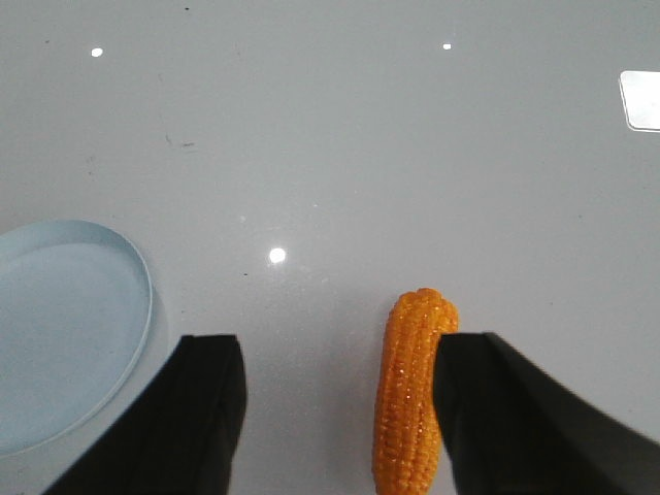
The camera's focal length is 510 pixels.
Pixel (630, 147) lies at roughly 45 cm from the camera.
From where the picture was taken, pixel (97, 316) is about 39 cm away.
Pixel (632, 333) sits 36 cm from the camera.
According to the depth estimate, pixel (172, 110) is 52 cm from the camera.
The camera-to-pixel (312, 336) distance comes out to 37 cm.
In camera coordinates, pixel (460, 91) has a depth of 50 cm.
